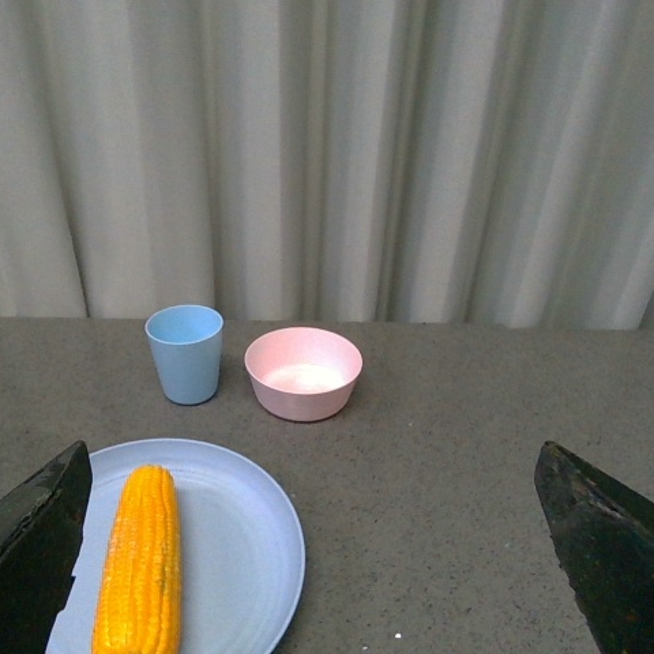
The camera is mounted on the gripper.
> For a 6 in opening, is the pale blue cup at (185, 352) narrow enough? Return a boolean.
true
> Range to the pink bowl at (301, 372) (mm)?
608 mm
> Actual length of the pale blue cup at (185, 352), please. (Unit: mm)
106 mm
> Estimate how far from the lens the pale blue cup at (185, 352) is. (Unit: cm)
52 cm
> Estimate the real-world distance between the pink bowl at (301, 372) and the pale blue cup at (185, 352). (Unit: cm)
15 cm
